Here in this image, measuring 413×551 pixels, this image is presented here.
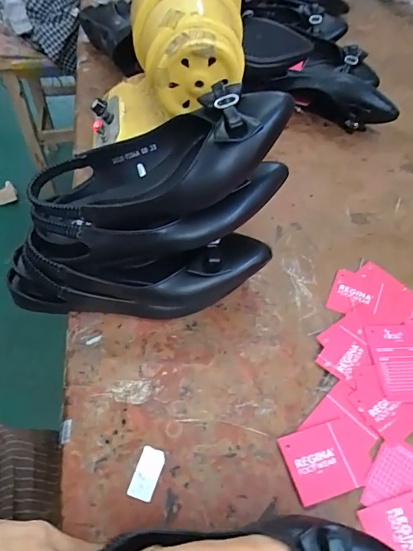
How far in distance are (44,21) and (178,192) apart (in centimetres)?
93.8

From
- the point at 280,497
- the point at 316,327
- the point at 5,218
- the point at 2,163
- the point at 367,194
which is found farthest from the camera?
the point at 2,163

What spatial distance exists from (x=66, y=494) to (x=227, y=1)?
51.7cm

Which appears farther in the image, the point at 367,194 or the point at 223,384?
the point at 367,194

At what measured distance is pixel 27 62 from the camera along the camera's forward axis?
1.11 m

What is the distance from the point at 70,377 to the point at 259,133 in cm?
28.3

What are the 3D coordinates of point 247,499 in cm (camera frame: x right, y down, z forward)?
(3.4, 18.5, 34.0)

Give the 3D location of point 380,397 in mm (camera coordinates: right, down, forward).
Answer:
(164, 115, 388)

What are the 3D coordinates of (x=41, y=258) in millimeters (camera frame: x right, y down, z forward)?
(-149, -16, 371)

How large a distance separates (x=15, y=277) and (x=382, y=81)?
60.4cm

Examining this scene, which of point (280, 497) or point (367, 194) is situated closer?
point (280, 497)

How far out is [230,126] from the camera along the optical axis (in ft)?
1.03

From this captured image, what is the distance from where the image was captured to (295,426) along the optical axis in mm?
373

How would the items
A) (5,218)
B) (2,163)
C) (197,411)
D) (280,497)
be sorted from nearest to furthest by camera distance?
(280,497) → (197,411) → (5,218) → (2,163)

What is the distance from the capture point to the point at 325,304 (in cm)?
45.1

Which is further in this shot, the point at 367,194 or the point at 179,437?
the point at 367,194

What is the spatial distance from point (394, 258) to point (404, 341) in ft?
0.36

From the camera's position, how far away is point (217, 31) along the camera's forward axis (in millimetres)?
410

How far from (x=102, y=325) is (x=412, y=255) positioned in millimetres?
370

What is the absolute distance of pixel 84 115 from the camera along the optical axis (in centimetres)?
65.3

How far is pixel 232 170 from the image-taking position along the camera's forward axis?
346mm

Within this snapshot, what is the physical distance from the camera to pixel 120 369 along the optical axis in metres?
0.40

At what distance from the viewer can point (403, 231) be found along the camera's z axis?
512mm
